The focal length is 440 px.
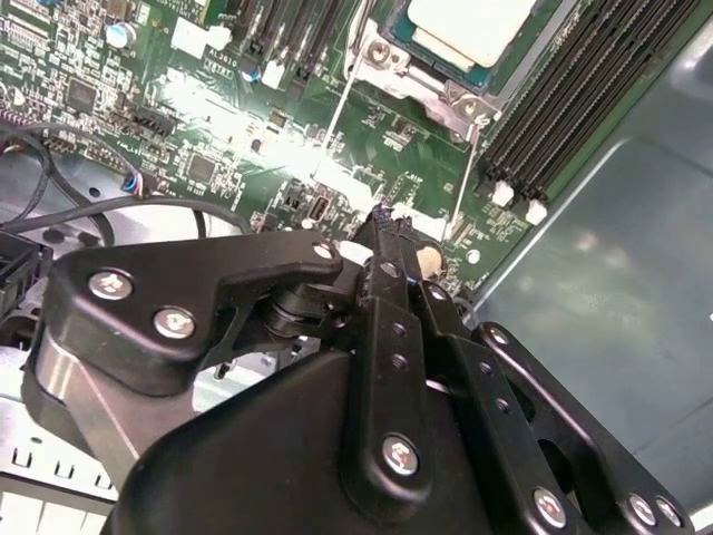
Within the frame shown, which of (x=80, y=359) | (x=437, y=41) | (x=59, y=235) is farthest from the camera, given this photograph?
(x=59, y=235)

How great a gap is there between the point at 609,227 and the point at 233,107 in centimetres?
17.4

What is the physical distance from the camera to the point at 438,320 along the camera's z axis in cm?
11.4

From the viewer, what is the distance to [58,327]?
0.215ft

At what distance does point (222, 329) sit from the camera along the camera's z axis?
0.095 metres

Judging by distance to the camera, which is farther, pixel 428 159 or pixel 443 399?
pixel 428 159

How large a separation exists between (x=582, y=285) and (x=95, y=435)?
0.702 ft

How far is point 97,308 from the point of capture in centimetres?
6.4

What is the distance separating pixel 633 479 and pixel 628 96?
0.174m

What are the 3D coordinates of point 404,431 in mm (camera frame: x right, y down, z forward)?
(8, 25, 66)

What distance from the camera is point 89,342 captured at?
0.065m

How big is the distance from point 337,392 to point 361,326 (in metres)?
0.020

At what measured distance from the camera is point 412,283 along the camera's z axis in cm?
13.7

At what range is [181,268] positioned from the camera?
81 mm

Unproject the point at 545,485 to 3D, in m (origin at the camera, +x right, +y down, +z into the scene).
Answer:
(0.030, 0.035, 0.070)

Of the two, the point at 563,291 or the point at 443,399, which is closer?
the point at 443,399

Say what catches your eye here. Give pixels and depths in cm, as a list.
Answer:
- silvery cpu cover (390, 56): 18.4 cm

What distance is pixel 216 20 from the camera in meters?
0.158
